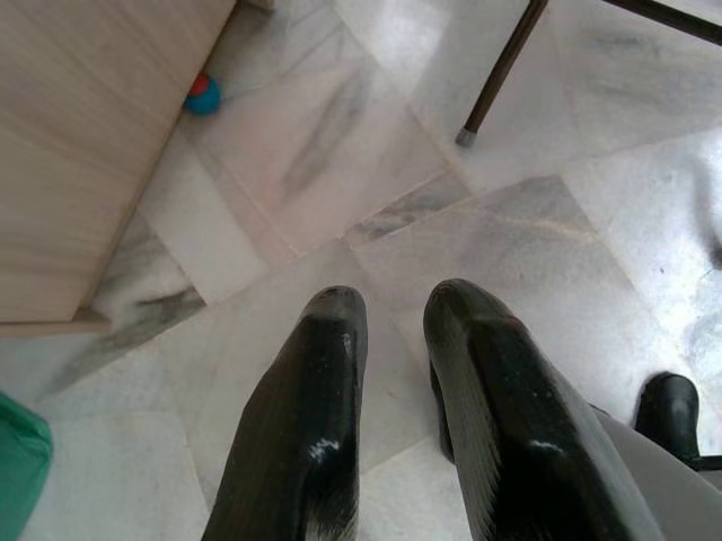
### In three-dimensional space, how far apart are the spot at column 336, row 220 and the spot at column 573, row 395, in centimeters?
Just about 65.7 cm.

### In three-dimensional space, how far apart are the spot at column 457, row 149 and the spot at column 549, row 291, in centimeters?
Just about 25.3 cm.

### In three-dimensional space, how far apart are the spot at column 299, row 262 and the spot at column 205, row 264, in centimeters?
Just about 15.1 cm.

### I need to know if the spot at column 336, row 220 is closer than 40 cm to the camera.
No.

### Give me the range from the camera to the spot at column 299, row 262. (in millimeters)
It's roughly 710 mm from the lens.

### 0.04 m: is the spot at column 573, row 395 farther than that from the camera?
Yes.

